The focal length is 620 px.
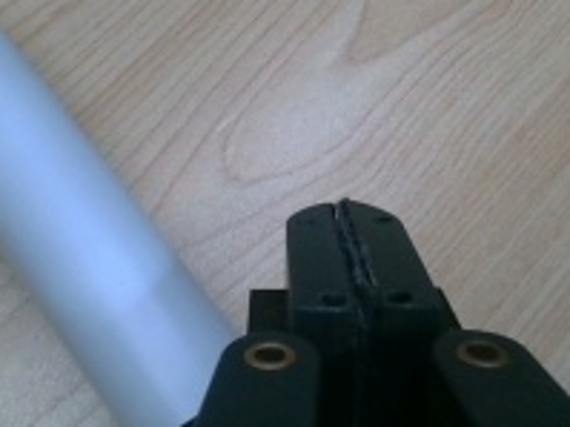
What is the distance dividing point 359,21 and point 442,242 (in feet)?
0.193

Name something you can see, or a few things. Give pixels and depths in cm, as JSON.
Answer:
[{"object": "toothbrush", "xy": [10, 190], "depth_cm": 10.3}]

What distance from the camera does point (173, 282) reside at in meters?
0.095

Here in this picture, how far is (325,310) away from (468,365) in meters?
0.018

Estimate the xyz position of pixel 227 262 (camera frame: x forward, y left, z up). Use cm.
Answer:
(12.8, 1.2, -1.0)

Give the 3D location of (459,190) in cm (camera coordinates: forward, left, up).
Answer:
(14.1, -3.9, 0.5)

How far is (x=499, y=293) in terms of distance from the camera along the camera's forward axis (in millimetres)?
134

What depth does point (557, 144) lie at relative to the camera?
0.489ft

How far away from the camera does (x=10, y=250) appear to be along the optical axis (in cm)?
11.5

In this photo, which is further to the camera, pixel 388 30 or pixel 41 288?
pixel 388 30

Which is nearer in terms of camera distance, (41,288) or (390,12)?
(41,288)

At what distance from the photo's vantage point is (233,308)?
4.91 inches

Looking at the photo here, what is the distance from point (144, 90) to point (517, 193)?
8.8 cm

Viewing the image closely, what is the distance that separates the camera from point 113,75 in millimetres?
140

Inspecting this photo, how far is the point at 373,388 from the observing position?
78 millimetres

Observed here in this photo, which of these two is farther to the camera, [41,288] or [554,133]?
[554,133]

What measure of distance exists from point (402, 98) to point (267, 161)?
37mm

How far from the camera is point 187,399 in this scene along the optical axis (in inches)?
3.42
